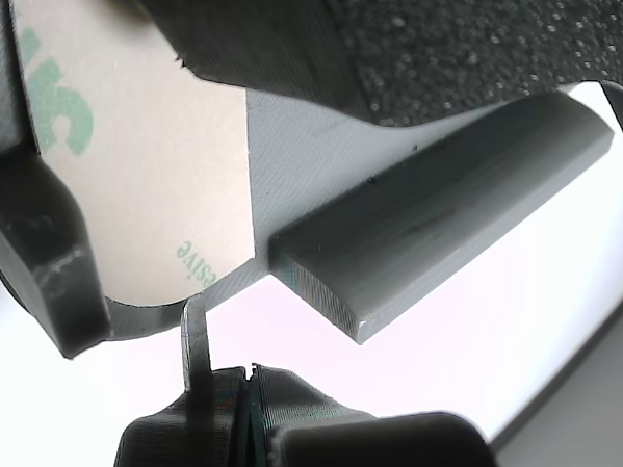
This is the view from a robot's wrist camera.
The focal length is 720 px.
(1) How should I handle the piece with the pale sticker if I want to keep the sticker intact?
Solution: Hold it by its bare grey edges and avoid rubbing or peeling the sticker.
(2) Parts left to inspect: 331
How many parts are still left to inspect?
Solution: There are 331 parts left to inspect.
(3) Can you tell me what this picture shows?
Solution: It's a close-up of dark grey parts with ridged surfaces, one holding a pale sticker with green lettering, above a bright white background, with gripper fingers at the bottom edge.
(4) What distance is the spot at (540, 79) from the camera at? Measure in cm. Answer in JSON.
Solution: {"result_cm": 6.2}
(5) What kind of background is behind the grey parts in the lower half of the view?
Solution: A bright white surface
